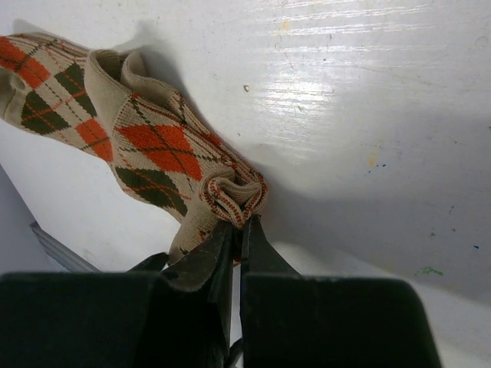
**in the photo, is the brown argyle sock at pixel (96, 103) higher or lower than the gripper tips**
Higher.

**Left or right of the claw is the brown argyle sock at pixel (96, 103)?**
Left.

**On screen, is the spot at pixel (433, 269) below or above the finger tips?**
Below.

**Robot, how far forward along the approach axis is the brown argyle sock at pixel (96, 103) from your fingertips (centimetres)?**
Approx. 4.9 cm.

